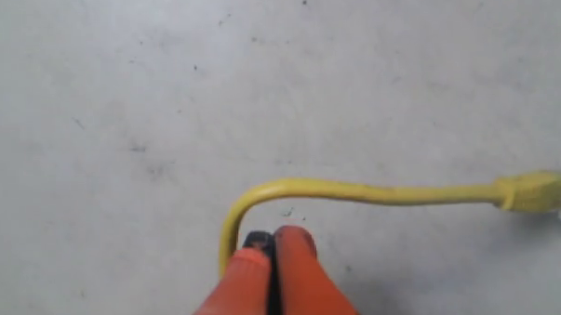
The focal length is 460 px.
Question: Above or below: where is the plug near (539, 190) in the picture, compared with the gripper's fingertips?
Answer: Above.

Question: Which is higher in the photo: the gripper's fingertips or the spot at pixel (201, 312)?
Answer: The gripper's fingertips.

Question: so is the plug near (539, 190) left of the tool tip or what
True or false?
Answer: False.

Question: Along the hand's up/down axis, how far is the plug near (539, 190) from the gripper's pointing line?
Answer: Up by 0.3 inches.

